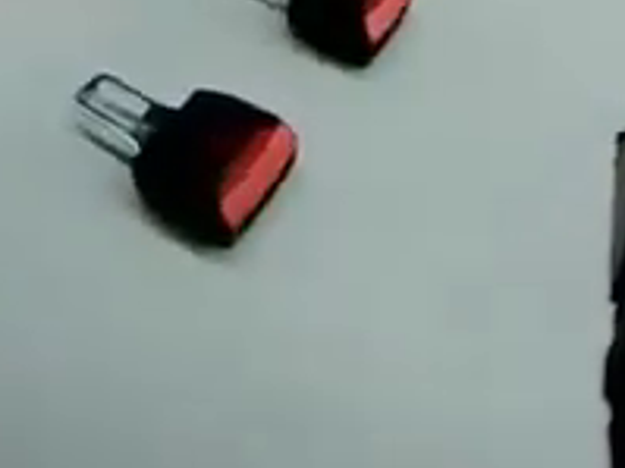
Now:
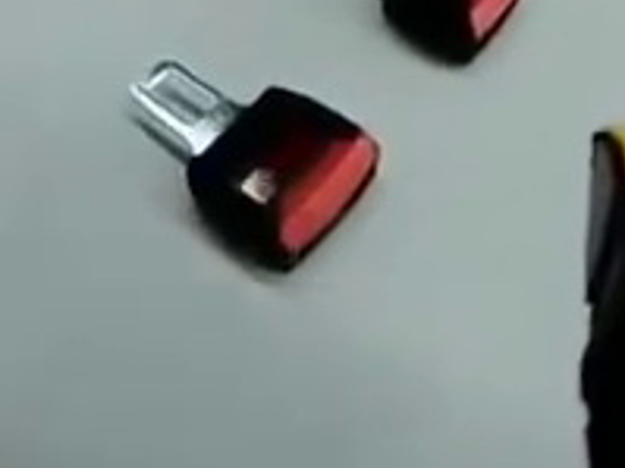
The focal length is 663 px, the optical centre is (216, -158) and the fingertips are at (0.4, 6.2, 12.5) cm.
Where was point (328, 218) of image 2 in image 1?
[257, 201]
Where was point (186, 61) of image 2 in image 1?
[118, 73]
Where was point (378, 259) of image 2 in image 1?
[302, 236]
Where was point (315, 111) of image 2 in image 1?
[241, 109]
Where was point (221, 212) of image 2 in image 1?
[162, 200]
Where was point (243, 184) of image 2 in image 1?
[181, 175]
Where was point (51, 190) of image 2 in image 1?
[8, 193]
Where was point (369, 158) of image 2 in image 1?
[289, 148]
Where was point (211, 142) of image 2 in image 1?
[148, 142]
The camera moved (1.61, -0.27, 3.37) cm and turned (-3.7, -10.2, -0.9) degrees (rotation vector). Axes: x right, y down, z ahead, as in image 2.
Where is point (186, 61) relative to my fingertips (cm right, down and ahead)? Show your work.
In image 1: (118, 73)
Lens distortion: too large to triangulate
Estimated depth ≈ 25.2 cm
Right of the camera ≈ -1.2 cm
Down from the camera ≈ 8.7 cm
Offset = (right, down, depth) − fingertips = (-1.2, 8.7, 25.2) − (0.4, 6.2, 12.5) = (-1.6, 2.5, 12.7) cm
Is that point where the fingertips would close? no
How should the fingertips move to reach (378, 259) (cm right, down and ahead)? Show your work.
In image 1: (302, 236)
Lens distortion: too large to triangulate
Estimated depth ≈ 17.7 cm
Right of the camera ≈ 5.2 cm
Down from the camera ≈ 13.3 cm
Offset = (right, down, depth) − fingertips = (5.2, 13.3, 17.7) − (0.4, 6.2, 12.5) = (4.8, 7.1, 5.2) cm
Is that point where the fingertips would close? no
